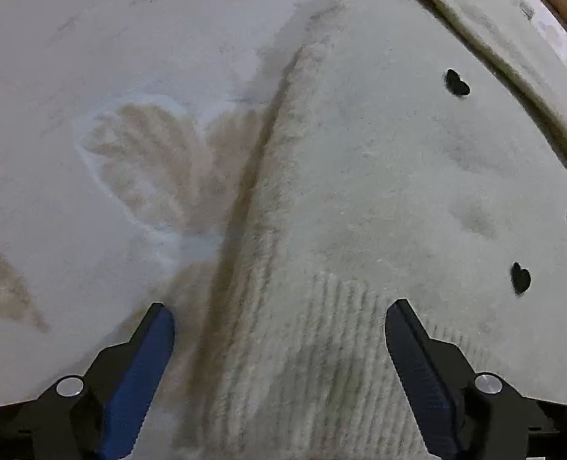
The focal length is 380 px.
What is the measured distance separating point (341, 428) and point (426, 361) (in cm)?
6.4

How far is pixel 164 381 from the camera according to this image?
0.384ft

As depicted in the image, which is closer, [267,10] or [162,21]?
[162,21]

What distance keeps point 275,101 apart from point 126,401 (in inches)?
5.25

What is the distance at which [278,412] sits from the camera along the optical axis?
0.399 feet

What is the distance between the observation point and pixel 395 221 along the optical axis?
16.2 centimetres

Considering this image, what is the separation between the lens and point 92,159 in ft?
0.394

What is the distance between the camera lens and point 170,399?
0.116 meters

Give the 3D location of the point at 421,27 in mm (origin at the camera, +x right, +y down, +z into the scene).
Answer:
(95, -138, 223)

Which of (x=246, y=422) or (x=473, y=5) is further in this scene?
(x=473, y=5)

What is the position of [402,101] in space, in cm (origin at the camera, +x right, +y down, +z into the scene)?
(6.3, -6.7, 18.7)

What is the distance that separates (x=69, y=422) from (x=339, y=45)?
0.189 m

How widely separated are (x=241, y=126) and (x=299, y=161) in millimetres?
29

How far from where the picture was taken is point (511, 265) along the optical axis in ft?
0.652

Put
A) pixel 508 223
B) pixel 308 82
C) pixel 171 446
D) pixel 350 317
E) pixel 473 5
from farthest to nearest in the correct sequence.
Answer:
pixel 473 5
pixel 508 223
pixel 308 82
pixel 350 317
pixel 171 446

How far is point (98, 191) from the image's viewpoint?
11.9cm

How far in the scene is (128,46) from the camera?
135 mm

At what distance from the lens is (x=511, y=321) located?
0.616ft

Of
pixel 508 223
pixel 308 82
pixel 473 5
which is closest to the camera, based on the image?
pixel 308 82

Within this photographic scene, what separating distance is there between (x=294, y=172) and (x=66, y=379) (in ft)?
0.347

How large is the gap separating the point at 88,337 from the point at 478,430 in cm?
11.3

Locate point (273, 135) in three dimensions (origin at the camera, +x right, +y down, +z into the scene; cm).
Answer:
(-0.4, -3.8, 14.9)

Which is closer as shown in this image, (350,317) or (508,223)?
(350,317)
